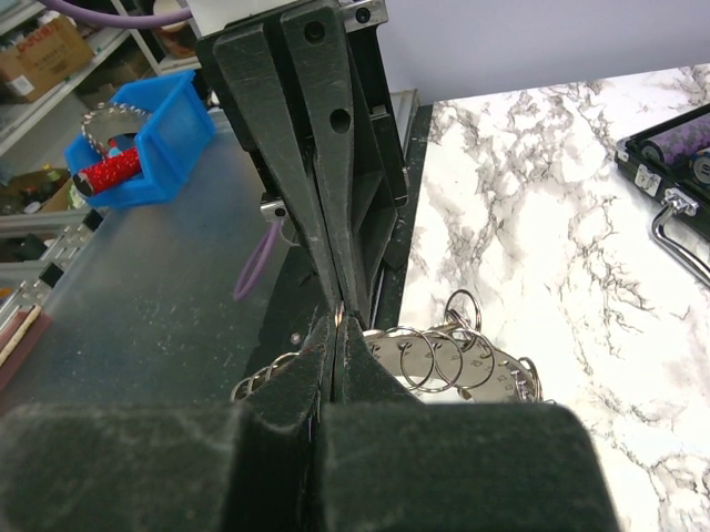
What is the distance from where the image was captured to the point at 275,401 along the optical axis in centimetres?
7.9

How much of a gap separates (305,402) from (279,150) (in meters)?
0.12

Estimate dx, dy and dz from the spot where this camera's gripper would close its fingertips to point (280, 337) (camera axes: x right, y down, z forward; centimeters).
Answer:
(-7.8, 5.5, 32.3)

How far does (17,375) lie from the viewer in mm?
548

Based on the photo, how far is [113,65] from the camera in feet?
7.59

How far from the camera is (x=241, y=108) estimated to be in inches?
6.54

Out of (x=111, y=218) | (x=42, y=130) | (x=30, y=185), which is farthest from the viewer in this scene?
(x=42, y=130)

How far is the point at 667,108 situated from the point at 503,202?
248 mm

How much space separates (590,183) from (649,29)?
10.88 inches

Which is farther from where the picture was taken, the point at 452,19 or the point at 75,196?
the point at 75,196

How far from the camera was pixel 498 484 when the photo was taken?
0.03 meters

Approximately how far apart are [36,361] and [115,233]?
0.23m

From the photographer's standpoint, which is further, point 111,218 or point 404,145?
point 111,218

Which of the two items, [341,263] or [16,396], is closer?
[341,263]

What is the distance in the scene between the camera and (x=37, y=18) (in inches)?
76.20

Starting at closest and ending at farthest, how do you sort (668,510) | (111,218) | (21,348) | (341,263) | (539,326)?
(341,263)
(668,510)
(539,326)
(21,348)
(111,218)

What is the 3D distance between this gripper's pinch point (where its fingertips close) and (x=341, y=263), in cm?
2.8

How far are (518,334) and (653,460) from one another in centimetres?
13.6

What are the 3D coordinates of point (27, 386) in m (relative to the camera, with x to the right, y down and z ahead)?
(-0.408, 0.146, 0.531)

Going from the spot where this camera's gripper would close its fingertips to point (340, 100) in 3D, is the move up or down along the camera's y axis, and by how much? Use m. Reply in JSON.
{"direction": "up", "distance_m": 0.082}

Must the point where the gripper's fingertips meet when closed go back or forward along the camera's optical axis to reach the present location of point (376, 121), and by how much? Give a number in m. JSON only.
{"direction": "forward", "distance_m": 0.047}

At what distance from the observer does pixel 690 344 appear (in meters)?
0.35

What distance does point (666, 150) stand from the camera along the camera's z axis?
436 millimetres

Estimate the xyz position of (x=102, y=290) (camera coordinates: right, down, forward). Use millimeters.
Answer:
(-362, 32, 612)

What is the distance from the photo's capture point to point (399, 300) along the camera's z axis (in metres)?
0.47

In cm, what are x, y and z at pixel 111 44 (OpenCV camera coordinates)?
(-128.3, -116.5, 224.1)

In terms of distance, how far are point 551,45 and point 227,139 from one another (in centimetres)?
55.1
